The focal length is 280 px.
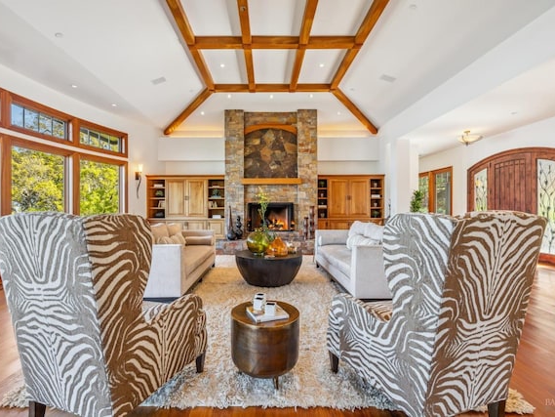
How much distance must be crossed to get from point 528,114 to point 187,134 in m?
8.21

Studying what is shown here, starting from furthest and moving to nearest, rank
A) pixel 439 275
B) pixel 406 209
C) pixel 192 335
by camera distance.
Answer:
pixel 406 209
pixel 192 335
pixel 439 275

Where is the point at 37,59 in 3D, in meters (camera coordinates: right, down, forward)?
(-3.60, -2.24, 4.00)

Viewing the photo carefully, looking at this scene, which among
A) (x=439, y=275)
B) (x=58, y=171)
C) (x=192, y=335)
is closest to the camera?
(x=439, y=275)

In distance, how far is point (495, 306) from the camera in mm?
1346

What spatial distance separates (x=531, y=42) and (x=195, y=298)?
4.83 m

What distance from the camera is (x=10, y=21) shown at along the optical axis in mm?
3284

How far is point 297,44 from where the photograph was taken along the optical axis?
4931 millimetres

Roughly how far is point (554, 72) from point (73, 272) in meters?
5.45

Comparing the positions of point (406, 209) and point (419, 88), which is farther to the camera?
point (406, 209)

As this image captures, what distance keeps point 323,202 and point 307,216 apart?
112cm

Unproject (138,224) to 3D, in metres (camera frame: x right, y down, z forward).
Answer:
(-0.68, 0.08, 1.33)

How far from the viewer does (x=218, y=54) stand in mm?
5499

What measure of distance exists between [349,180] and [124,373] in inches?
312

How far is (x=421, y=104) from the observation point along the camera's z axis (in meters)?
5.99

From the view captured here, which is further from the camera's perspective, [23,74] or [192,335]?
[23,74]

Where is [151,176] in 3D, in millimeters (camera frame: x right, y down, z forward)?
(-3674, -936, 7892)

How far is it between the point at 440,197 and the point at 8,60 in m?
10.5

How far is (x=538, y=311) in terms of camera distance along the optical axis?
3269 millimetres

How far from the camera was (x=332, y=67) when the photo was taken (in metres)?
6.11

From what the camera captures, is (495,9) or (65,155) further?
(65,155)

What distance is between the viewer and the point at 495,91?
13.8 feet

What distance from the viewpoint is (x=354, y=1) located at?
4.09m
